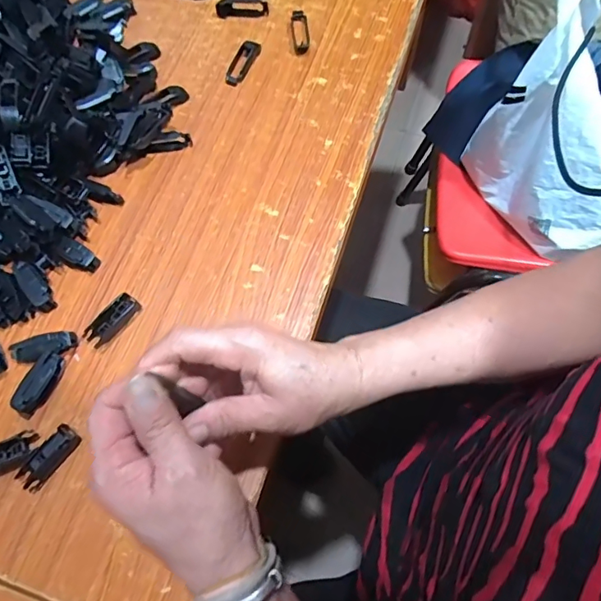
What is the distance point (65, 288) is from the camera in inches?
16.39

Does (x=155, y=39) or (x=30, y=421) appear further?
(x=155, y=39)

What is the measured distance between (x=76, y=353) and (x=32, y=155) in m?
0.176

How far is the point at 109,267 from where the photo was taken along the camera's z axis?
0.421 m

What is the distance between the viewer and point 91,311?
406 mm

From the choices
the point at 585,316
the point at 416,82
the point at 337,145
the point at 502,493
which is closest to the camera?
the point at 502,493

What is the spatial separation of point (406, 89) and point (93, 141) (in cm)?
91.8

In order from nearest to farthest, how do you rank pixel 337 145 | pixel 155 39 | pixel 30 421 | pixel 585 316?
pixel 585 316 < pixel 30 421 < pixel 337 145 < pixel 155 39

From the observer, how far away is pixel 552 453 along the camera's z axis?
0.259 metres

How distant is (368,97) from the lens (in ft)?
1.557

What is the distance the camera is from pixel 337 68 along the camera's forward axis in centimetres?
48.8

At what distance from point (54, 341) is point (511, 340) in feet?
1.124

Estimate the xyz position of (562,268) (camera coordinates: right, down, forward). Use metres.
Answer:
(0.195, -0.023, 0.357)

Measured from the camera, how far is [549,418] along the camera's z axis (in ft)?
0.895

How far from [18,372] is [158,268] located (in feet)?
0.455

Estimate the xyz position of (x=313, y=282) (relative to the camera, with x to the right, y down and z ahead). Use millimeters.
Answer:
(11, -15, 407)

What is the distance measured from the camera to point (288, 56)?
49.6cm

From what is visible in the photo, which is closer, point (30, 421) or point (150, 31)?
point (30, 421)

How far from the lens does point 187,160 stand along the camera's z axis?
458 mm

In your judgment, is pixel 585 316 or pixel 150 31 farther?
pixel 150 31

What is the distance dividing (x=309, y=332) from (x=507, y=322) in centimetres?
15.0

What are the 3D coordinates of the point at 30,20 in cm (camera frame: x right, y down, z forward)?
(-26.4, -27.5, 47.1)

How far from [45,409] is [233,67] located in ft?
1.200
